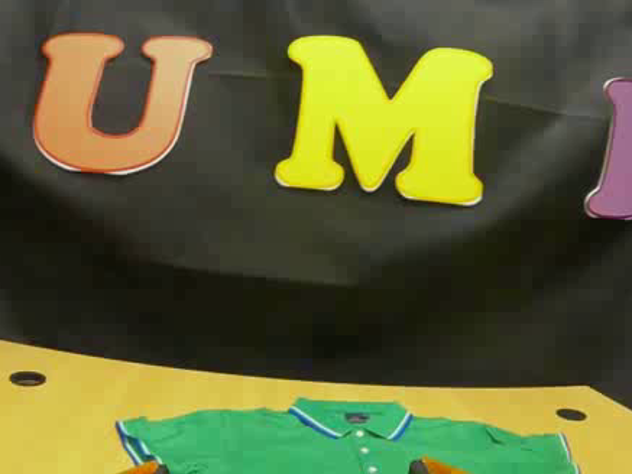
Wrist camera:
**Question:** How far off is point (482,282) from whoever took this picture?
**Answer:** 747 mm.

**Question:** How much extra distance from the camera does point (86,126) have compared with point (275,450)?
**Answer:** 242 mm.

**Question:** What's the range from the camera to point (276,126)?
**Answer:** 737 mm.

**Question:** Give me the range from the camera to point (253,58).
**Answer:** 739 mm.

**Question:** I want to know how far point (333,145) is from the camera.
**Answer:** 735 mm.

